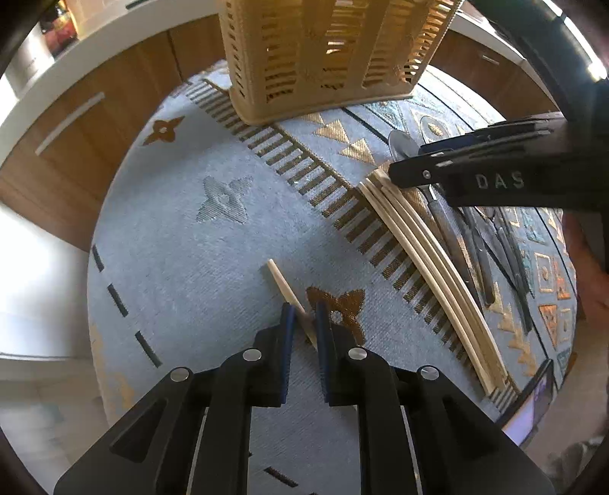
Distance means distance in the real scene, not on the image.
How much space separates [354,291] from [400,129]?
147 mm

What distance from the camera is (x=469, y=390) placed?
120 mm

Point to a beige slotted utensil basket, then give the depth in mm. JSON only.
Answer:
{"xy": [324, 57], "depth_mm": 120}

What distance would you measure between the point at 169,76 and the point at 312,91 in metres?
0.22

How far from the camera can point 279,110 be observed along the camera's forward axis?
0.516 feet

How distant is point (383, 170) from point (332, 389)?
0.15 meters

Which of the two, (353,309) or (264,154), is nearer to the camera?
(353,309)

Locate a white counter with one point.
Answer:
(95,56)

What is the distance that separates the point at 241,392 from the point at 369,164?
0.529 feet

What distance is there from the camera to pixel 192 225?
138 millimetres

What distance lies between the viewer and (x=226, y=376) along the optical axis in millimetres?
66

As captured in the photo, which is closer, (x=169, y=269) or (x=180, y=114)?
(x=169, y=269)

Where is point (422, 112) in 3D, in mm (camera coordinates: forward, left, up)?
(186, -121, 143)

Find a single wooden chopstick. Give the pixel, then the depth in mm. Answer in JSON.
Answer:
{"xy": [279, 281], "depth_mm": 133}

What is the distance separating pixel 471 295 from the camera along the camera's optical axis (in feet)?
0.44

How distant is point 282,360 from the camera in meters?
0.08

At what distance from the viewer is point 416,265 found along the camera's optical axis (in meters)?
0.14

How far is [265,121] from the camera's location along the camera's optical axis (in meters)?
0.16

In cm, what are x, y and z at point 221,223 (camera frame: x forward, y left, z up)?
(14.0, 5.2, 1.8)
